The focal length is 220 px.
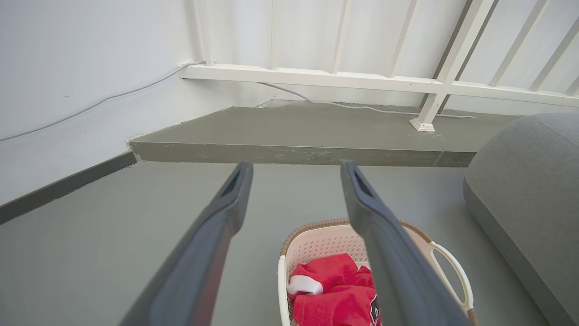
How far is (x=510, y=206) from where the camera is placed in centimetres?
46.2

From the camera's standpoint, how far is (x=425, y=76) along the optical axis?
99.9 cm

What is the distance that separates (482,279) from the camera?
1.607 ft

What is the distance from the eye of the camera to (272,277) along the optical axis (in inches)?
18.53

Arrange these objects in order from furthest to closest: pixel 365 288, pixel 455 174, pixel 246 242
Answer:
1. pixel 455 174
2. pixel 246 242
3. pixel 365 288

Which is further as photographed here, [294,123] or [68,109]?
[294,123]

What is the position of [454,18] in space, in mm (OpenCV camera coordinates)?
(669, -548, 849)

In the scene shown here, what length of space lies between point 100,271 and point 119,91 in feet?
1.442

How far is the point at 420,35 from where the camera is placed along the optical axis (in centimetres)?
88.4

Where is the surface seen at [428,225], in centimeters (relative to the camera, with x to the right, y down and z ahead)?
(38.7, 19.5, 59.9)

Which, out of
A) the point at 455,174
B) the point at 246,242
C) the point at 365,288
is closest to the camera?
the point at 365,288

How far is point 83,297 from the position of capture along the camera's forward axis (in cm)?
40.6

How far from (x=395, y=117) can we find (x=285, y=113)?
1.540 feet

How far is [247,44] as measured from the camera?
0.789 metres

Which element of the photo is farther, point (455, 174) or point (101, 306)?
point (455, 174)

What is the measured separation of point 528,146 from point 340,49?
519mm

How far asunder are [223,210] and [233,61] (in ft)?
2.642

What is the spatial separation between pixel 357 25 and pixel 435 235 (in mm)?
784

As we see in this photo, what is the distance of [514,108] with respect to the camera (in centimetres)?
104.3

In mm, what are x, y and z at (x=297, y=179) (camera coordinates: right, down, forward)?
(28, 76, 700)

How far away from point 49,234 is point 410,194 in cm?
97.8

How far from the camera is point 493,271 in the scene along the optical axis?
504 millimetres

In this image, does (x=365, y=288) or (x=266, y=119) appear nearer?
(x=365, y=288)
